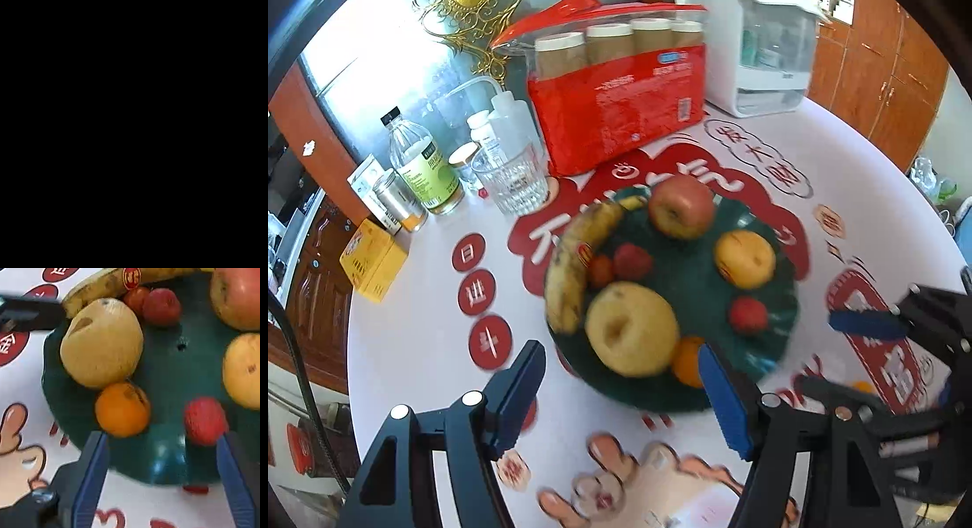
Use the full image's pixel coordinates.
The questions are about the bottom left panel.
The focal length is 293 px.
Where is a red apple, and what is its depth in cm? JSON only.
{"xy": [248, 294], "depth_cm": 22.8}
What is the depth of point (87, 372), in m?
0.207
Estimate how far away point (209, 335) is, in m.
0.263
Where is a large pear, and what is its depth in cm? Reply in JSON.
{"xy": [101, 344], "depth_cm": 20.4}
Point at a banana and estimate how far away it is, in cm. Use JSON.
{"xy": [141, 269], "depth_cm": 27.3}
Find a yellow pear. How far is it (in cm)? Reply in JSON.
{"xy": [257, 370], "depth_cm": 18.7}
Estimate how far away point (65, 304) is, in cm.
25.1
